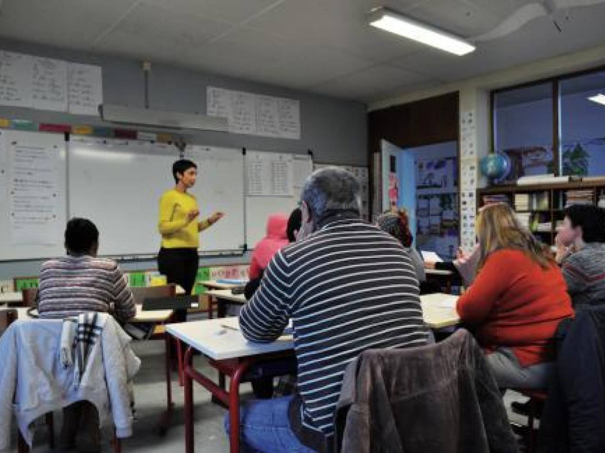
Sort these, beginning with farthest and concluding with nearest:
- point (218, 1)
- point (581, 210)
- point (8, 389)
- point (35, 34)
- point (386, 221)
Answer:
1. point (35, 34)
2. point (218, 1)
3. point (386, 221)
4. point (581, 210)
5. point (8, 389)

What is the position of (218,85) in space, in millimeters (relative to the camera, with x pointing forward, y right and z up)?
(5914, -972, 1633)

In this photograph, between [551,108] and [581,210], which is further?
[551,108]

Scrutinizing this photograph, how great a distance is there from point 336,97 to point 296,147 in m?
0.98

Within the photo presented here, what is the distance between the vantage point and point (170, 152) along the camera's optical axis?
559 cm

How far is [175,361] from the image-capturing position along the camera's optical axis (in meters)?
4.05

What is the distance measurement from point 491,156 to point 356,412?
5315 mm

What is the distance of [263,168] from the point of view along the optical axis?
625 centimetres

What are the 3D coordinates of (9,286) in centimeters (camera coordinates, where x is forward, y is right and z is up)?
(472, -269, -55)

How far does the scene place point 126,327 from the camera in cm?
288

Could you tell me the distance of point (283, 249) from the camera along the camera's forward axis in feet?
4.79

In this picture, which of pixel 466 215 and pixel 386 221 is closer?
pixel 386 221

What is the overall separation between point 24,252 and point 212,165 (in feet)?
6.92

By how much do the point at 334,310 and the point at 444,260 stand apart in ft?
9.63

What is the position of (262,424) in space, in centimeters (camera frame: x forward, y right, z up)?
(161, -13, -63)

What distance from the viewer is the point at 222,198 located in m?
5.93

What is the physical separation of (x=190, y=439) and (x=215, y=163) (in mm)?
4183

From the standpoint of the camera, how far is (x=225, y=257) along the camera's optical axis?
5.99 metres

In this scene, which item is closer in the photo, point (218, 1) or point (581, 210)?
point (581, 210)

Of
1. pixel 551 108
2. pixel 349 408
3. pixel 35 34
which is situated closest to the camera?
pixel 349 408

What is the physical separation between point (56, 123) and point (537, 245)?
453 cm

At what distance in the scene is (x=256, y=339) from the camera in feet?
5.48

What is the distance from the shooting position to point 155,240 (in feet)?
18.0
